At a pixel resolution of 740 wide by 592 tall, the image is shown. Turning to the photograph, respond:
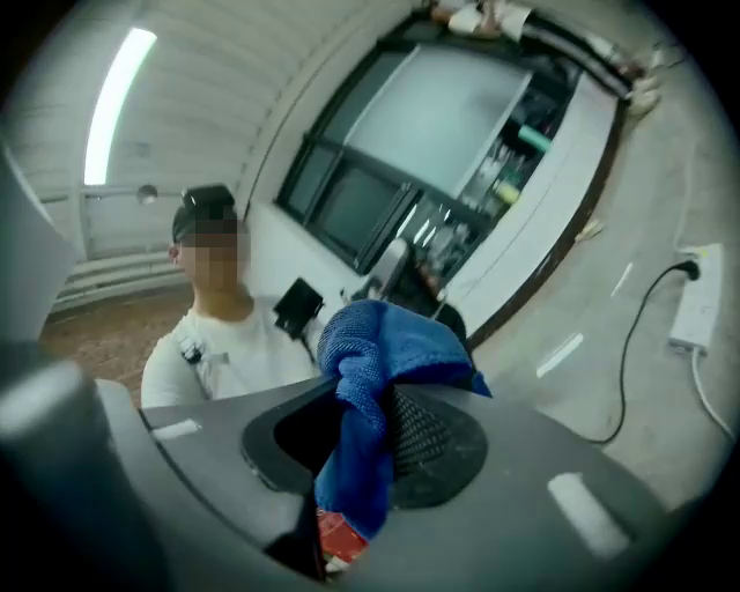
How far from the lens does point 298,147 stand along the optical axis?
5.260ft

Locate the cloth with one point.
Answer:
(380,347)

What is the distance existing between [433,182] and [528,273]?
36.57 inches

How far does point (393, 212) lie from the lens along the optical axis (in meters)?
1.31

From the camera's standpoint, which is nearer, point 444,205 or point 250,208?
point 444,205

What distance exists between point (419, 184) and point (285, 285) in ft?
4.83

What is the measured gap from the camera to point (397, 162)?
1263 millimetres

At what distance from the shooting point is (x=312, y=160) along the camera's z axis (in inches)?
66.10

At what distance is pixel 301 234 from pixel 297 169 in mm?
939

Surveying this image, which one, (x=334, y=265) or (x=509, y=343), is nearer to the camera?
(x=509, y=343)

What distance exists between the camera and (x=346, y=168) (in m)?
1.47

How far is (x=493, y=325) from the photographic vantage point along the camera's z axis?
0.86 m

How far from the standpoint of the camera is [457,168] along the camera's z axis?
3.493 ft

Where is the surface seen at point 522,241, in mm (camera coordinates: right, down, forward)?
(821, -274, 734)

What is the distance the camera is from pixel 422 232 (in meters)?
1.28

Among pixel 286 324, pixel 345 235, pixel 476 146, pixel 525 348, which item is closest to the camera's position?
pixel 286 324

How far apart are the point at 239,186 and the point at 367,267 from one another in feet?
5.91

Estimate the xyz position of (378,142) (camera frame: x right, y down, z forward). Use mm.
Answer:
(101, -1350, 1294)
